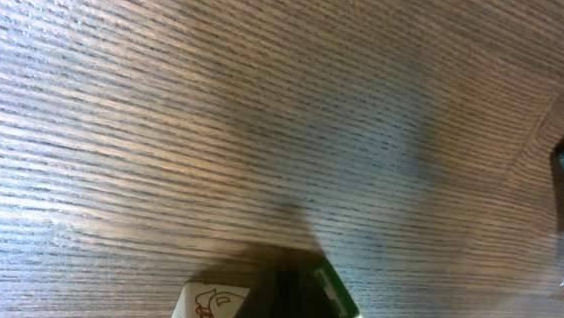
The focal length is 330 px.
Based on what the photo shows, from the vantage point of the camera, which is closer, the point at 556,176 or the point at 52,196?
the point at 52,196

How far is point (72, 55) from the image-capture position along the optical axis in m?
0.080

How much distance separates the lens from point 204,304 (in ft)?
0.362

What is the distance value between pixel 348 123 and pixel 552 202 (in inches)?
5.01

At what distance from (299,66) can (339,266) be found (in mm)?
83

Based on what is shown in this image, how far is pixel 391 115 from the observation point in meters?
0.111

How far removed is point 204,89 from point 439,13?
0.076m

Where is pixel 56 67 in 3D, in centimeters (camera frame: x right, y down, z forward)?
(-5.5, -2.2, 8.0)

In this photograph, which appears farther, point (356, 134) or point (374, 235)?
point (374, 235)

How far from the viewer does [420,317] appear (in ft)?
0.537

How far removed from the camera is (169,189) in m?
0.100

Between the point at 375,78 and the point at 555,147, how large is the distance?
102 millimetres

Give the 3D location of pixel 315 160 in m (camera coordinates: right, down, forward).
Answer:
(0.011, 0.001, 0.109)

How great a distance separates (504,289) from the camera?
0.176 metres

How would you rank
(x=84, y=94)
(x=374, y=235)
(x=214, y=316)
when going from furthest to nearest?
(x=374, y=235), (x=214, y=316), (x=84, y=94)

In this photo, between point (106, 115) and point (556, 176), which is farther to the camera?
point (556, 176)

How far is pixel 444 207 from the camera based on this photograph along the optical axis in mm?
136

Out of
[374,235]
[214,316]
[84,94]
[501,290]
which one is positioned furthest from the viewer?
[501,290]

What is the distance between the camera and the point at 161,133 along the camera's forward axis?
93 mm

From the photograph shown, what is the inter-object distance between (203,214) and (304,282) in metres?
0.044

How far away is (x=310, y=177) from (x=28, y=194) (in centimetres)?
8.2

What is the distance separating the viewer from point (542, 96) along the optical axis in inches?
4.98

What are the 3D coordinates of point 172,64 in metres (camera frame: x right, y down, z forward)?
(-0.029, -0.025, 0.086)
